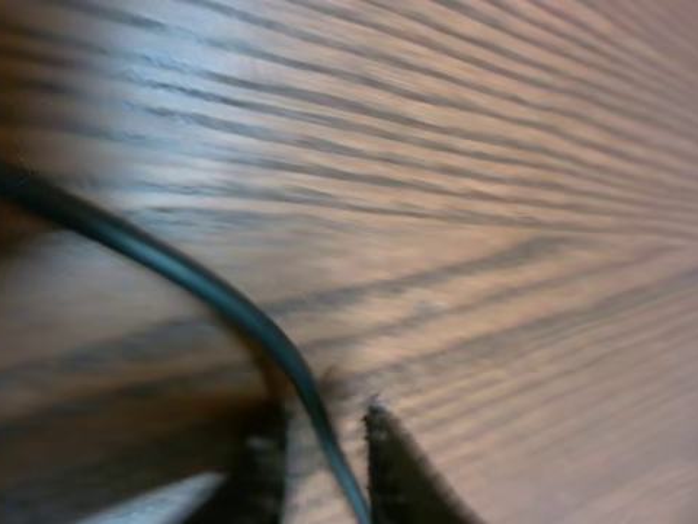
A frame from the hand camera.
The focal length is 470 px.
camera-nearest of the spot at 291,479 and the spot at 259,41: The spot at 259,41.
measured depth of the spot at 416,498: 6.0 cm.
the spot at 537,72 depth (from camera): 11.1 cm.
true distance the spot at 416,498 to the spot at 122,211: 5.7 cm.
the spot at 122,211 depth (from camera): 6.9 cm.
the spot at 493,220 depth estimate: 11.7 cm.
